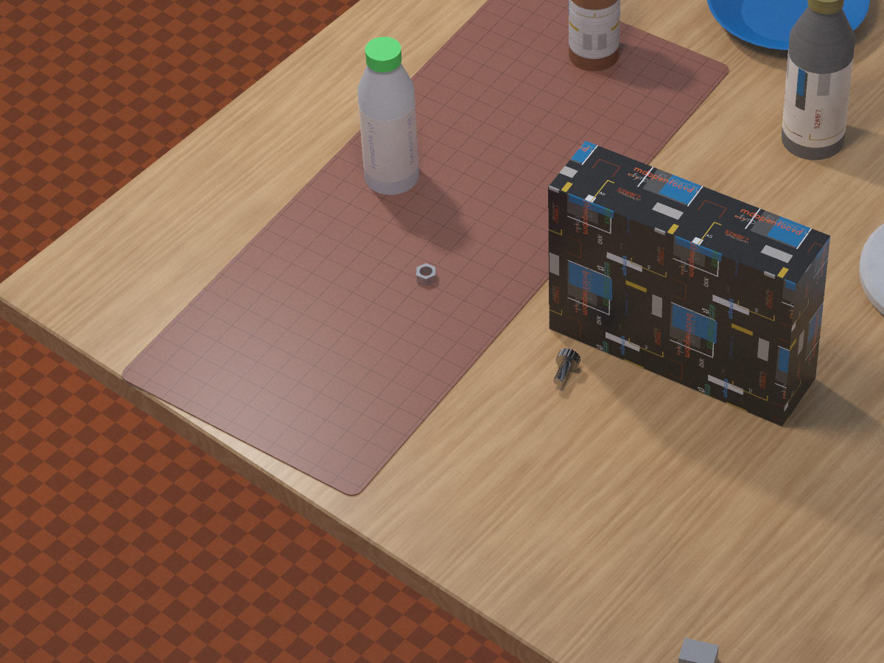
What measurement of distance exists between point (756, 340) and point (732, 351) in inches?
1.22

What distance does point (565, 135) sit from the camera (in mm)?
2359

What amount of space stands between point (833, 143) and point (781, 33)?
16.2cm

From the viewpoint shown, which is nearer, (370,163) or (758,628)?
(758,628)

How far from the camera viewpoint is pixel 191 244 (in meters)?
2.286

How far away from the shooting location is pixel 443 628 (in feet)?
10.386

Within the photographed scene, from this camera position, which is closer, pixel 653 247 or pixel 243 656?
pixel 653 247

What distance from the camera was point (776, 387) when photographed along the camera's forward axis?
209.6 centimetres

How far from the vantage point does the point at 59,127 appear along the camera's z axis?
3775mm

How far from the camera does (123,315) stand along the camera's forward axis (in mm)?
2233

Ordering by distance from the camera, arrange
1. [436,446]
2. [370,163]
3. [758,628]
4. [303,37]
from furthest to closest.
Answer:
[303,37] > [370,163] > [436,446] > [758,628]

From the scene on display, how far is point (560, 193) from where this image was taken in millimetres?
2080

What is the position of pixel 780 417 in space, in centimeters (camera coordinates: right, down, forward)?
(26.8, 6.8, 211.8)

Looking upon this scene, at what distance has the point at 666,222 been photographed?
2051mm

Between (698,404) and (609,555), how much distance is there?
16.9cm

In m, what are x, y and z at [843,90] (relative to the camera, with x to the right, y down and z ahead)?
(0.343, -0.205, 2.279)

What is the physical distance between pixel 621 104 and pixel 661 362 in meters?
0.323
